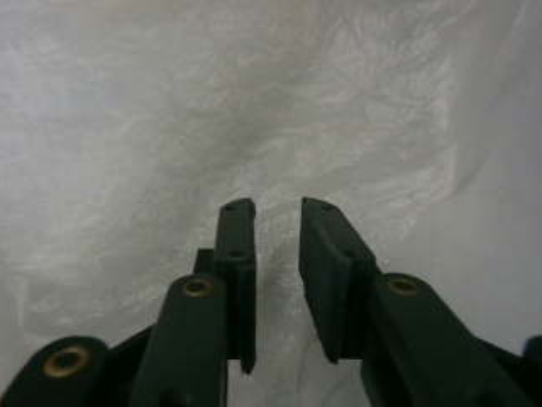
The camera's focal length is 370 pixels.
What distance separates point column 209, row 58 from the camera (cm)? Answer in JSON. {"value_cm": 17}
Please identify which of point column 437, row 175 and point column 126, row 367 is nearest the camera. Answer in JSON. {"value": "point column 126, row 367"}
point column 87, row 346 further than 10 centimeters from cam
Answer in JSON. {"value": false}
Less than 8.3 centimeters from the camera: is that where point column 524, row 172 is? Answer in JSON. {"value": false}
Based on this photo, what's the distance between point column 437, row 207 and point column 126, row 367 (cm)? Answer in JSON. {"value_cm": 11}
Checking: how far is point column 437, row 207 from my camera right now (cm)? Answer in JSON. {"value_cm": 13}
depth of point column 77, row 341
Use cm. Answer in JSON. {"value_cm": 6}
